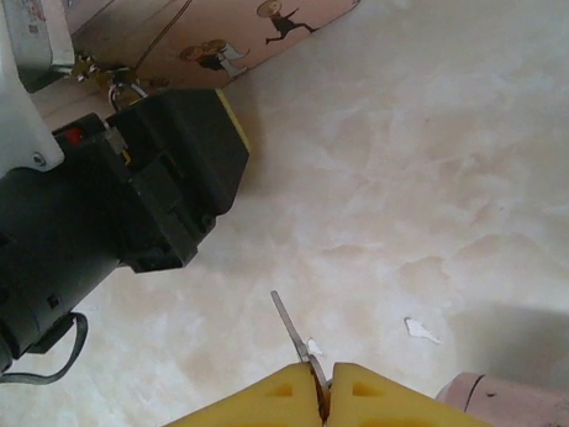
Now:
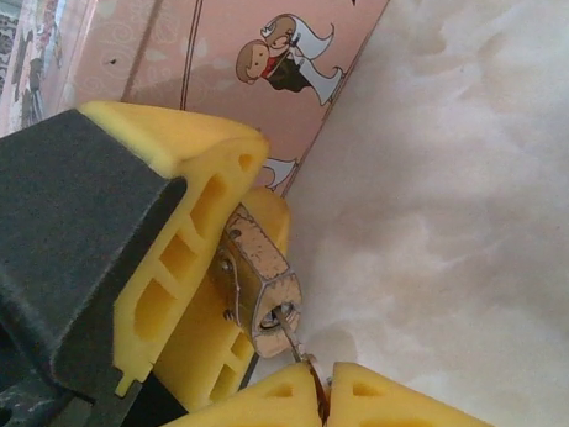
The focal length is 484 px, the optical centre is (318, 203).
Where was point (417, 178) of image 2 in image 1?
[265, 65]
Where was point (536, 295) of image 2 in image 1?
[304, 127]
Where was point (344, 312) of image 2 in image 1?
hidden
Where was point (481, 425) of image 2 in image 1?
on the gripper
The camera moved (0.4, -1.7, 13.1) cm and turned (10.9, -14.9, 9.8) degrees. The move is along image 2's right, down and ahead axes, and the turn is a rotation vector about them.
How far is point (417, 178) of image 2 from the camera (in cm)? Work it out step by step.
In image 1: (265, 65)
Lens distortion: small
Without the rotation = (265, 65) rotated by (-10.9, 14.9, -9.8) degrees = (377, 160)
Parallax in x = 377 - 417 = -40 px
Pixels from centre = 377 - 318 = 59 px
Depth = (focal length * move right - pixels from centre * move ahead) / parallax = (484 * 0.4 - 59 * 13.1) / (-40) = (193.6 - 772.9) / (-40) = -579.3 / (-40) = 14.5 cm
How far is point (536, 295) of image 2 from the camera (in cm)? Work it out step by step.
In image 1: (304, 127)
Lens distortion: small
Without the rotation = (304, 127) rotated by (-10.9, 14.9, -9.8) degrees = (426, 212)
Parallax in x = 426 - 536 = -110 px
Pixels from centre = 426 - 318 = 108 px
Depth = (focal length * move right - pixels from centre * move ahead) / parallax = (484 * 0.4 - 108 * 13.1) / (-110) = (193.6 - 1414.8) / (-110) = -1221.2 / (-110) = 11.1 cm
